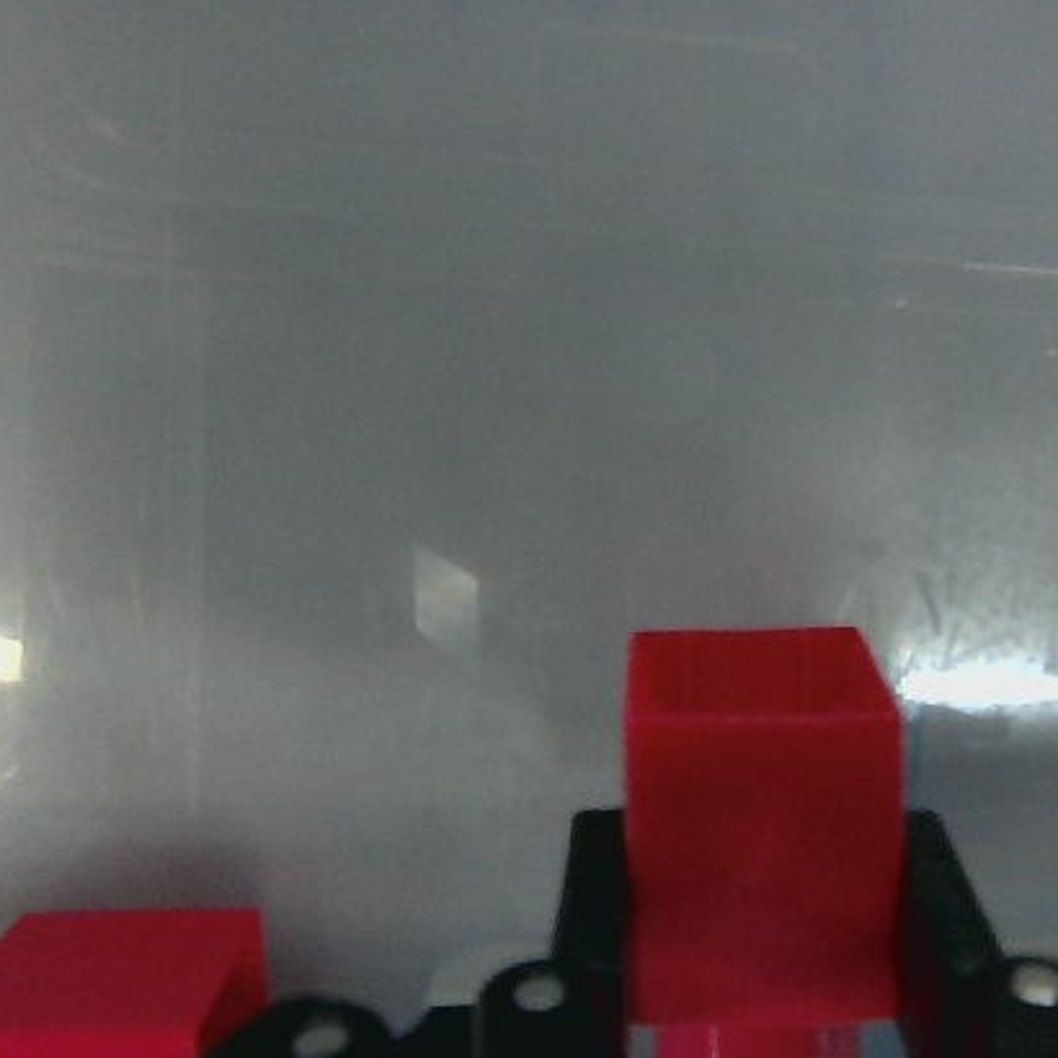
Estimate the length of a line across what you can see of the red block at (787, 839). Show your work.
Physical span: about 3.2 cm
Edges: (628, 839), (901, 839)
Span in pixels = 901 - 628 = 273 px
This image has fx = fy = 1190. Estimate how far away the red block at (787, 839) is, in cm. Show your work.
Distance from the camera = focal length * physical span / span in pixels = 1190 * 3.2 / 273 = 13.9 cm
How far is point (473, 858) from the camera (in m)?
0.19
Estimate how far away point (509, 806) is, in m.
0.19
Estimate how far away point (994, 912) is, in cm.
19.4
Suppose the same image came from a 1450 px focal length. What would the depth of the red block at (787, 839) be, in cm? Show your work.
Distance from the camera = focal length * physical span / span in pixels = 1450 * 3.2 / 273 = 17.0 cm
